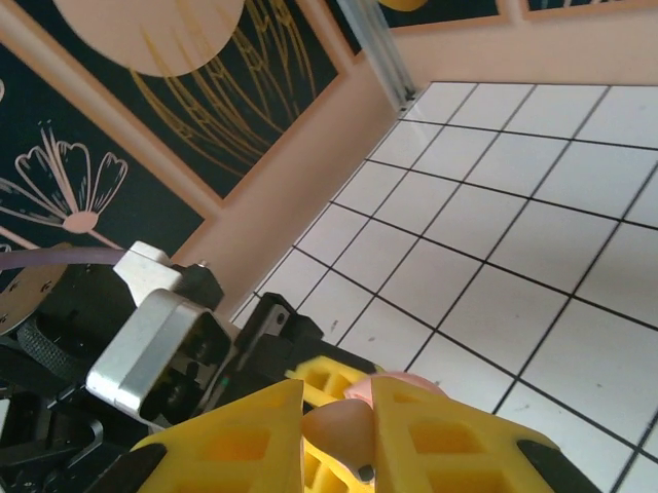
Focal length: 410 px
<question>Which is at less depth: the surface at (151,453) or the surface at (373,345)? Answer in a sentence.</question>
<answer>The surface at (151,453) is nearer.</answer>
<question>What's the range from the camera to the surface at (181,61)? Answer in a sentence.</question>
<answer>I'd estimate 22.4 inches.</answer>
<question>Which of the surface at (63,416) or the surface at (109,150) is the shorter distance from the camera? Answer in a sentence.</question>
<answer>The surface at (63,416) is in front.</answer>
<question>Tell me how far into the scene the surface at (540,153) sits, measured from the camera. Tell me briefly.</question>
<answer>20.6 inches from the camera.</answer>
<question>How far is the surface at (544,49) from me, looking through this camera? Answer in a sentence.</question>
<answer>I'd estimate 21.6 inches.</answer>
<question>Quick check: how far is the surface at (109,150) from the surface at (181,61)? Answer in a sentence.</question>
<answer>The distance is about 6.3 inches.</answer>
